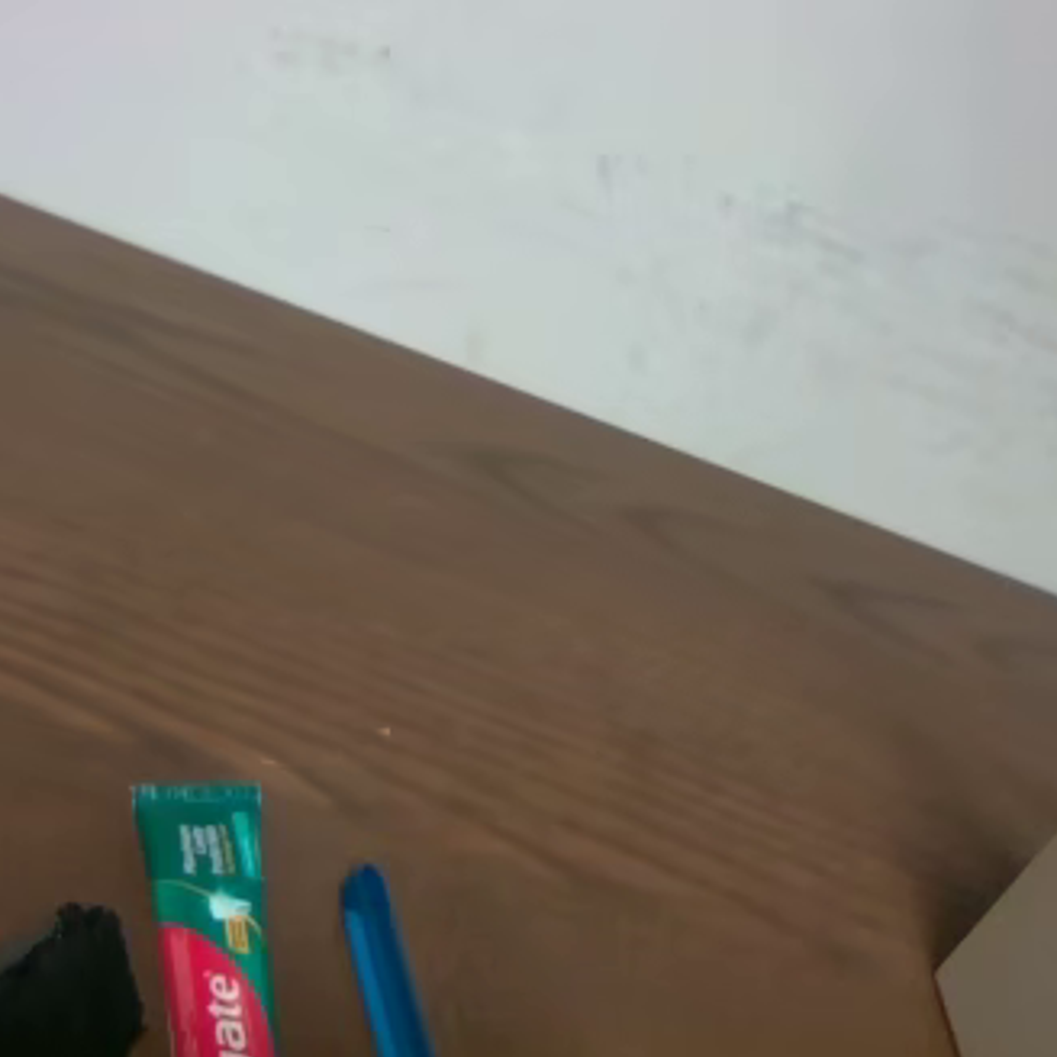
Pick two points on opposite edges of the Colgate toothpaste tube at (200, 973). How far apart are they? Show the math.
Actual size ≈ 2.2 cm
Edges: (164, 976), (264, 969)
Size in pixels = √((264 - 164)² + (976 - 969)²) = 100 px
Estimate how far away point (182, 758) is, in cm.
31.1
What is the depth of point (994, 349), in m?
0.588
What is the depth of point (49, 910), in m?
0.258
